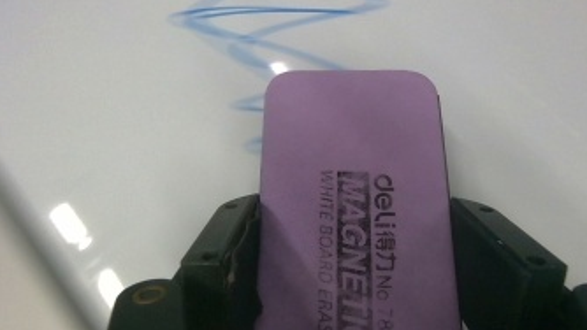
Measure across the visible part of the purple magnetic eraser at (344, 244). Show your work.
True size ≈ 4.4 cm
Opposite edges: (260, 244), (450, 244)
Size in the image = 450 - 260 = 190 px
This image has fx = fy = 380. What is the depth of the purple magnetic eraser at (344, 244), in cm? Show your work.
Distance = focal length × true size / size in the image = 380 × 4.4 / 190 = 8.8 cm
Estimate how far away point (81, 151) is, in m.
0.137
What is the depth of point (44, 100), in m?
0.144
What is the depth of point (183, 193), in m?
0.132
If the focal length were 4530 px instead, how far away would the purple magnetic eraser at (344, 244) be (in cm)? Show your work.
Distance = focal length × true size / size in the image = 4530 × 4.4 / 190 = 104.9 cm
